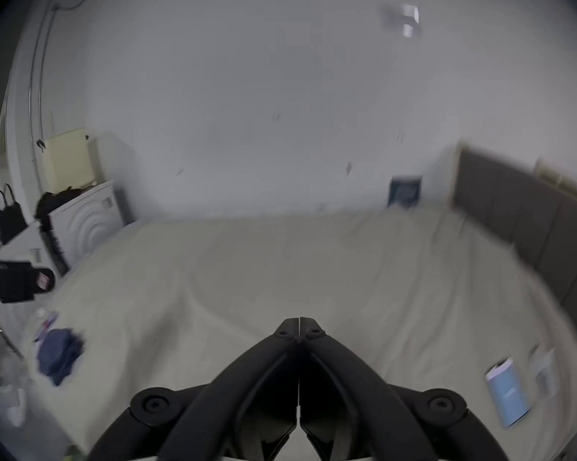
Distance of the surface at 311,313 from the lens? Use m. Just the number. 0.470
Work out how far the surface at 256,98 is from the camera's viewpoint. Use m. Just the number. 0.897
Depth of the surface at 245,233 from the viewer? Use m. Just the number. 0.888
